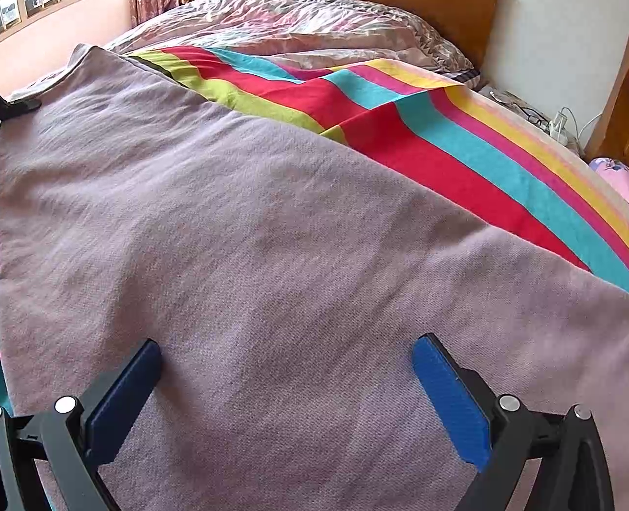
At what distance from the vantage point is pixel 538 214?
0.18m

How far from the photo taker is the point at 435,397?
8.9 centimetres

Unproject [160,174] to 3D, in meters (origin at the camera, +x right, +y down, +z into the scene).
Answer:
(-0.088, -0.047, 0.153)

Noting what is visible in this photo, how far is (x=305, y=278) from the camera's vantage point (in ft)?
0.41

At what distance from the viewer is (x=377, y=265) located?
0.428 feet

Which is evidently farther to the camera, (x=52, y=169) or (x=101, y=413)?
(x=52, y=169)

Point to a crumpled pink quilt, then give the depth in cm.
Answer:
(311, 16), 97.6 cm

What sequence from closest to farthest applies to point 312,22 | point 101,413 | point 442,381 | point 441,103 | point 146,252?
1. point 101,413
2. point 442,381
3. point 146,252
4. point 441,103
5. point 312,22

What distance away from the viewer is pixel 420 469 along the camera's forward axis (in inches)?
3.33

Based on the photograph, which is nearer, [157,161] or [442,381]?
[442,381]

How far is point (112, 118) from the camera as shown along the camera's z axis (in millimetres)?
187

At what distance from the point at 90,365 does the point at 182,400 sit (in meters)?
0.04

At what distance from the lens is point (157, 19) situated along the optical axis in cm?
95.3

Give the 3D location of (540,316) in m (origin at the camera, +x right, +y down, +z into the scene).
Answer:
(0.115, 0.030, 0.118)

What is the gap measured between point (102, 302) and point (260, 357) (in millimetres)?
75

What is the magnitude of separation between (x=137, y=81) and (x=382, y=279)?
0.28m

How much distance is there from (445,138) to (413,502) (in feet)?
0.83

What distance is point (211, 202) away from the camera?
0.462ft

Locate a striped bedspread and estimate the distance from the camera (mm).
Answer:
(458, 139), 231 mm
